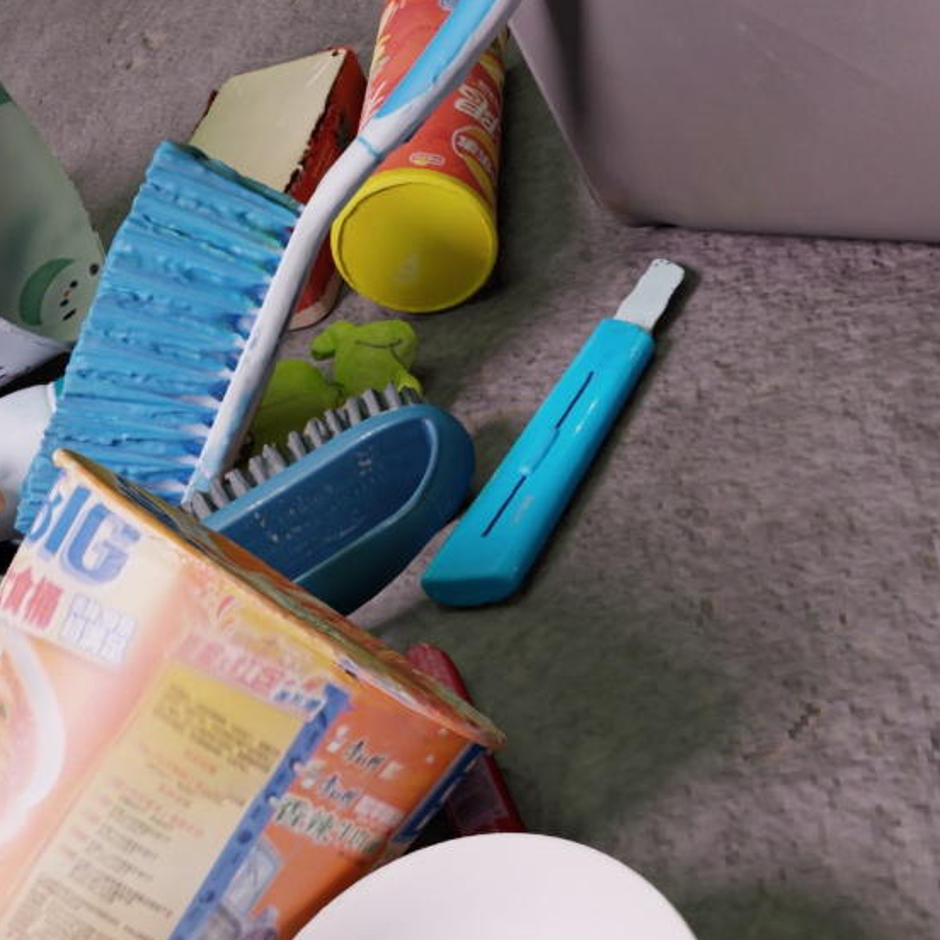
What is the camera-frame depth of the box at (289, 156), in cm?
77.6
